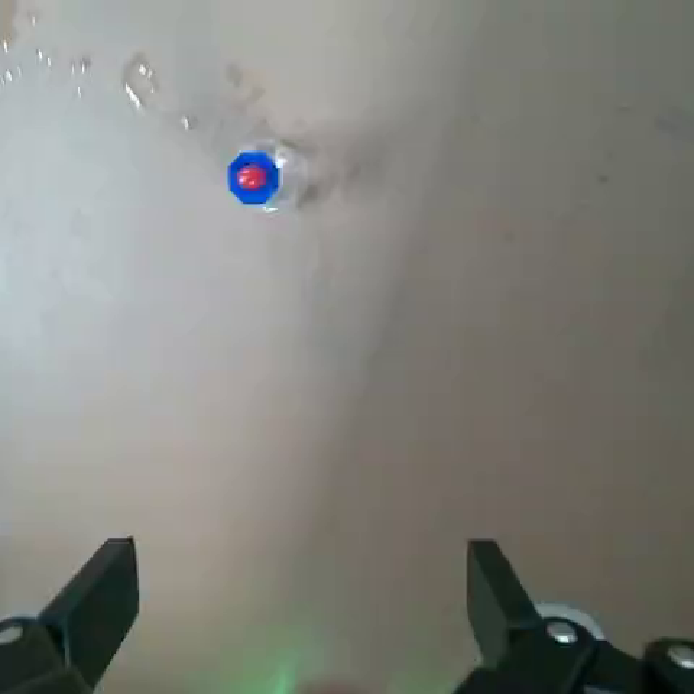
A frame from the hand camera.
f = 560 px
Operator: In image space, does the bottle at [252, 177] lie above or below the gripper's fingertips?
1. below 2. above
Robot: 2.
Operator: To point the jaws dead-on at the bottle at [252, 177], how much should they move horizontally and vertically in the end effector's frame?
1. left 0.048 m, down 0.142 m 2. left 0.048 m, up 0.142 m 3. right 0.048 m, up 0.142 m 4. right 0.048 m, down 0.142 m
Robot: 2.
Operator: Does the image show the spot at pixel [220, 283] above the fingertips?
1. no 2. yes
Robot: 2.
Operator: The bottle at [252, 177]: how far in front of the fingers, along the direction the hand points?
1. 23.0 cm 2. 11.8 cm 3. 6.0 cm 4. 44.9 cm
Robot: 1.
